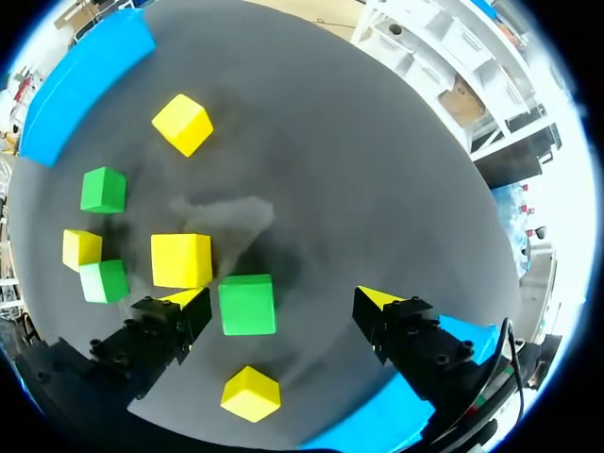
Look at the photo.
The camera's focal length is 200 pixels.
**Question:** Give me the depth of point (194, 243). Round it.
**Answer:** 0.10 m

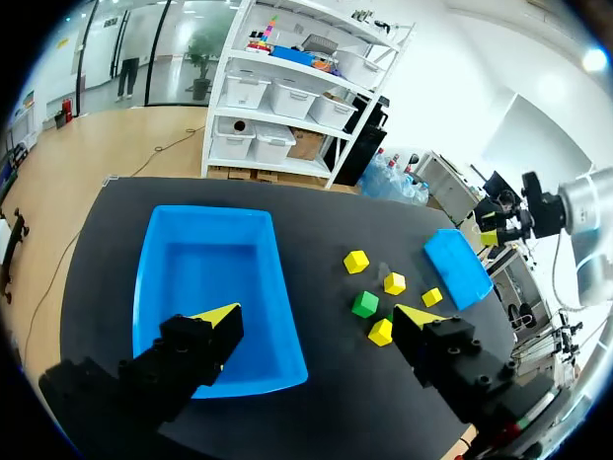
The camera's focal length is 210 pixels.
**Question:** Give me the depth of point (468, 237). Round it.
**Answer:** 1.31 m

